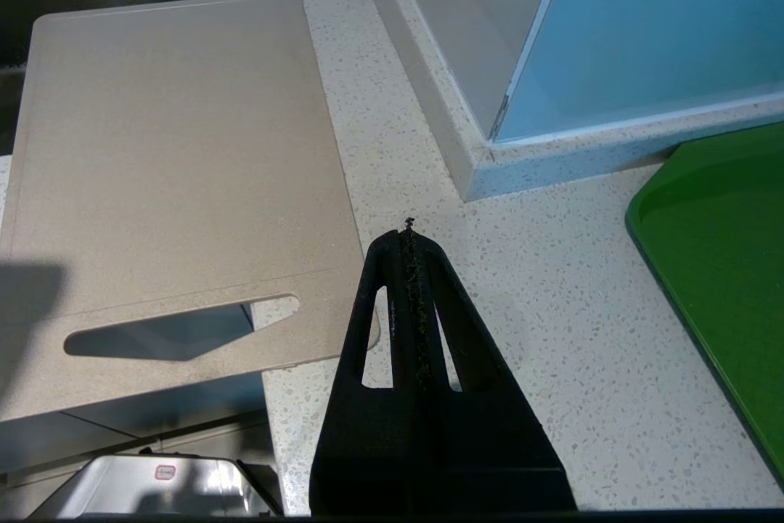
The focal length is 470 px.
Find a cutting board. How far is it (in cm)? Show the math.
Location: (176, 181)
Edge pixels: (2, 223), (339, 157)
Size in the image = sqrt((339 - 2)^2 + (223 - 157)^2) = 343 px
Actual size ≈ 23.9 cm
Distance = focal length * actual size / size in the image = 470 * 23.9 / 343 = 32.7 cm
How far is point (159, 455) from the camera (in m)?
0.832
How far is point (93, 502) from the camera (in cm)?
78.5
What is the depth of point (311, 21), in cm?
43.4
